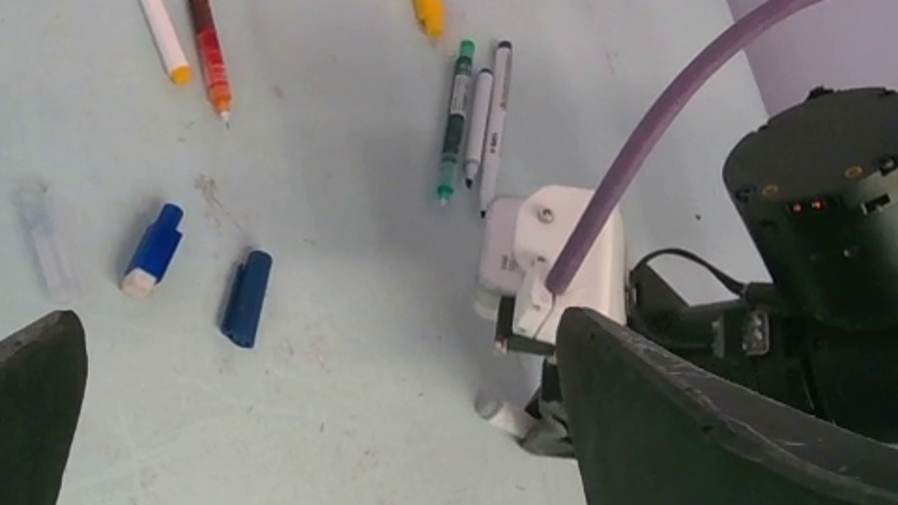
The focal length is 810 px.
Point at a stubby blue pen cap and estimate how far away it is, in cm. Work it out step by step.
Position in the image: (244, 311)
Endpoints: (235, 343), (258, 251)
Span in pixels = sqrt((258 - 235)**2 + (343 - 251)**2) = 95 px
Real span ~ 4.1 cm
Depth = focal length * real span / span in pixels = 810 * 4.1 / 95 = 35.0 cm
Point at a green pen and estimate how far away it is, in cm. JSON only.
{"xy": [464, 55], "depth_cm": 48.4}
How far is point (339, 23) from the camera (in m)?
0.436
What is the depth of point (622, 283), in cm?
28.3
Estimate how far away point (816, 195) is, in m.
0.220
